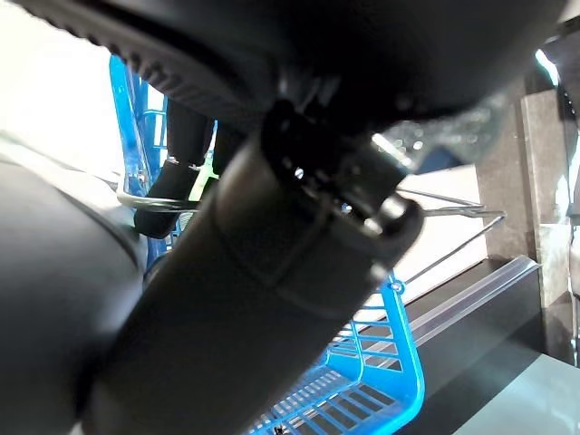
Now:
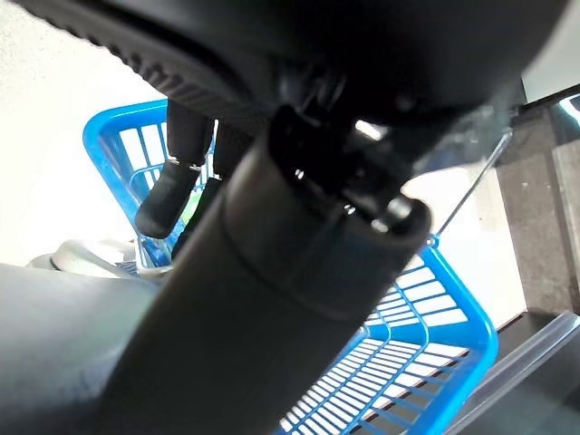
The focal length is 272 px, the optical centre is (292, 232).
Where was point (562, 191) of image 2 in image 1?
[527, 140]
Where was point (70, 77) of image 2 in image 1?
out of view
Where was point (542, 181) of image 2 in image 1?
[510, 131]
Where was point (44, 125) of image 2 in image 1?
[12, 48]
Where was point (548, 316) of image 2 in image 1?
[505, 261]
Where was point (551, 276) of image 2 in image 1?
[511, 224]
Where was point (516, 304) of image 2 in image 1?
[477, 250]
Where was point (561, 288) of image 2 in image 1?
[519, 235]
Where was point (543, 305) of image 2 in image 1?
[502, 252]
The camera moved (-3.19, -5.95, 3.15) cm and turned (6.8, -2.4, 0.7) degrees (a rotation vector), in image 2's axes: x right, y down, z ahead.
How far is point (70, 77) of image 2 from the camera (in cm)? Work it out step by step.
Match in image 1: out of view, so can't triangulate
Depth by eye ≈ 40.6 cm
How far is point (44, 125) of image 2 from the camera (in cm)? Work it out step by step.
Match in image 1: (12, 48)
Lens distortion: too large to triangulate
Depth by eye ≈ 39.4 cm
